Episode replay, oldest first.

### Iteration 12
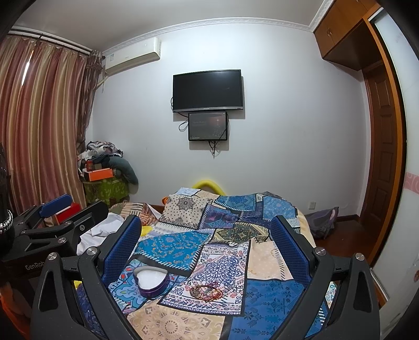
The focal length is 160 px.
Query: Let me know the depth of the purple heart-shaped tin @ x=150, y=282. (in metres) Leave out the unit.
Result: 0.33
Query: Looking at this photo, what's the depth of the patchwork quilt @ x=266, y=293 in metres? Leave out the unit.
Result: 0.27
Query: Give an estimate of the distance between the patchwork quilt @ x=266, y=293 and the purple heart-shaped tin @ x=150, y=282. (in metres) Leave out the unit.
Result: 0.29

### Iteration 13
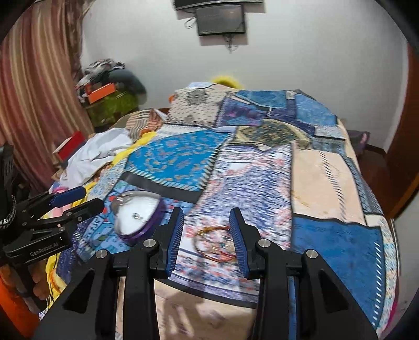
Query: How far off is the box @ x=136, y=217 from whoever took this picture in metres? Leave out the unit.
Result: 0.24

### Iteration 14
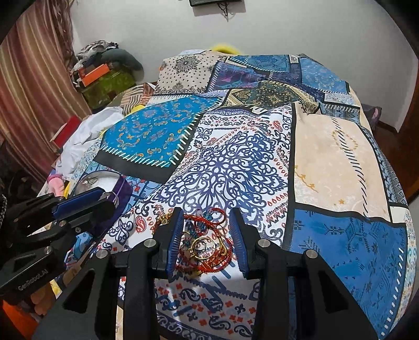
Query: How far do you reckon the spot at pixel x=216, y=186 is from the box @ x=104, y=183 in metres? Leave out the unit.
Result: 0.17
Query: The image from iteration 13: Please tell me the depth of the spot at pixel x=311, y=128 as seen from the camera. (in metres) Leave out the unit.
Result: 0.49

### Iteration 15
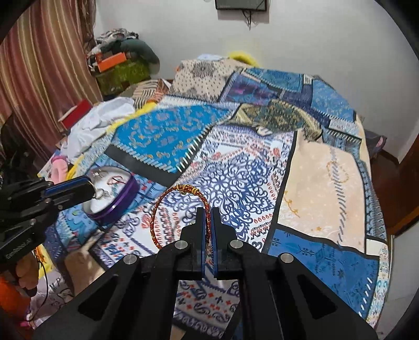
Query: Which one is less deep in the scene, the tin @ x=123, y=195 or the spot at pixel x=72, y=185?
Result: spot at pixel x=72, y=185
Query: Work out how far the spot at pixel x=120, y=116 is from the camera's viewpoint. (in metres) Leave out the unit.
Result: 0.71
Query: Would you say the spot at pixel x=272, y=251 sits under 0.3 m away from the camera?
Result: yes

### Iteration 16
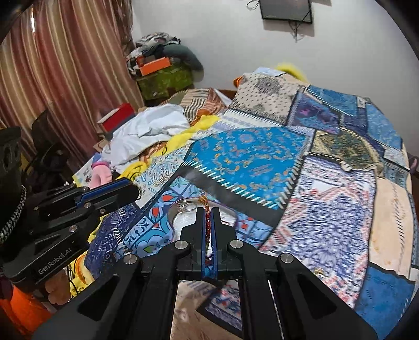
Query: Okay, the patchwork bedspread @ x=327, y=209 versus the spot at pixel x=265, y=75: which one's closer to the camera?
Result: patchwork bedspread @ x=327, y=209
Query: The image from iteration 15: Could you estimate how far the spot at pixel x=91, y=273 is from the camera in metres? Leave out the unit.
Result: 0.12

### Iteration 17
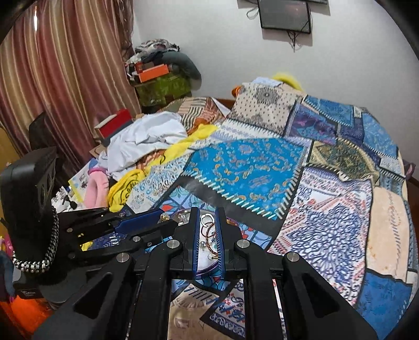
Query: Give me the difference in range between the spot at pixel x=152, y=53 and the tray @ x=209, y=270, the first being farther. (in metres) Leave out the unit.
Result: 0.99
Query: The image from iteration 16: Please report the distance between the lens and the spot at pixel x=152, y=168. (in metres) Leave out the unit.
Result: 0.36
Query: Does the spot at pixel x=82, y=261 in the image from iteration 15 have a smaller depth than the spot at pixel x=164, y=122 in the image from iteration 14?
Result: yes
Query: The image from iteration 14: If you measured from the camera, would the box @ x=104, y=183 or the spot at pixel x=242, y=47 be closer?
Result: box @ x=104, y=183
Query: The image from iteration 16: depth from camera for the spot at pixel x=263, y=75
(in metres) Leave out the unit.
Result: 0.52
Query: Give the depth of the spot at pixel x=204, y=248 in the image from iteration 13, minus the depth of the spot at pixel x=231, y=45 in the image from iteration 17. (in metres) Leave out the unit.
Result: -0.92
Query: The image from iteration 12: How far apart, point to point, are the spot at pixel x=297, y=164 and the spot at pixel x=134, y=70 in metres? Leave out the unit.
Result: 2.29
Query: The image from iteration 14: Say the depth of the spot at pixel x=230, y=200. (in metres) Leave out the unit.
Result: 0.14
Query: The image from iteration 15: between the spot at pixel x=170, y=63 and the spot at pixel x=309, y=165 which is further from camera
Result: spot at pixel x=170, y=63
